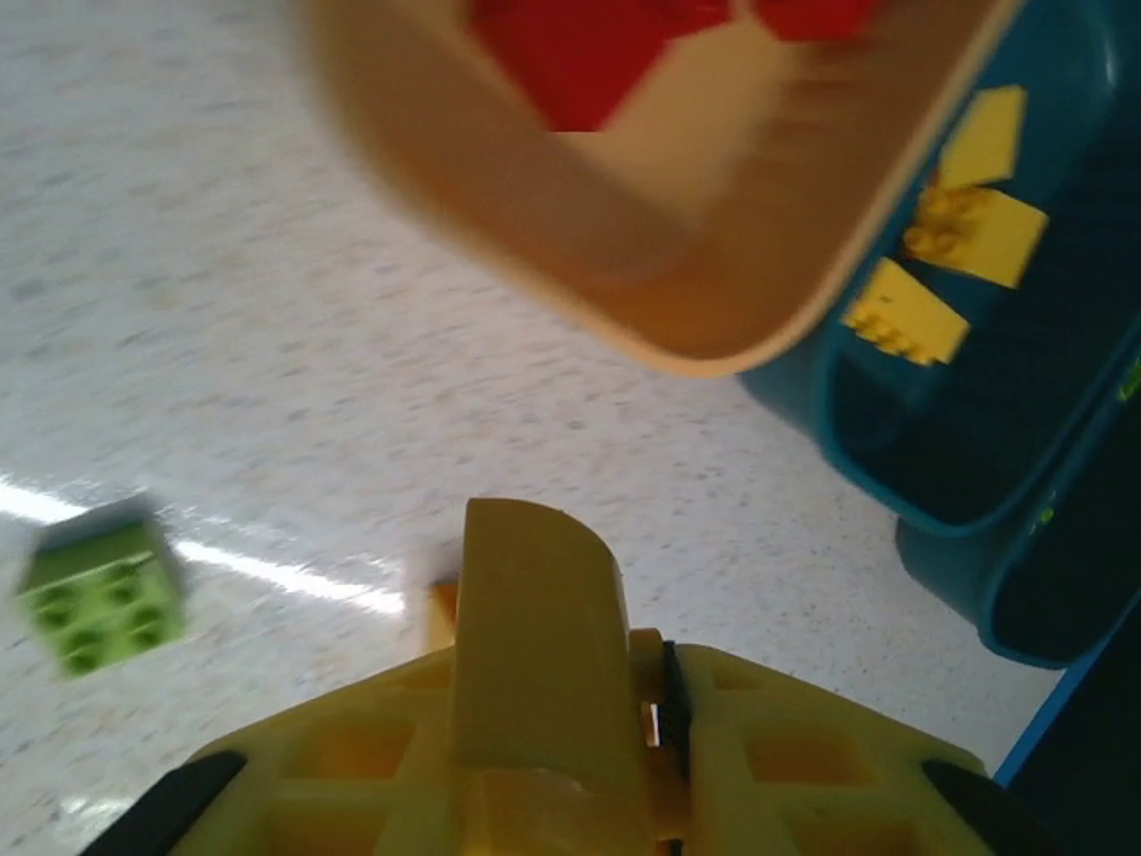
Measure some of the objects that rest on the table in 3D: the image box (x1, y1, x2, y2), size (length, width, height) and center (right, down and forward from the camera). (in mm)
- green toy block: [16, 501, 184, 678], [35, 34, 22], [-131, 45, 196] mm

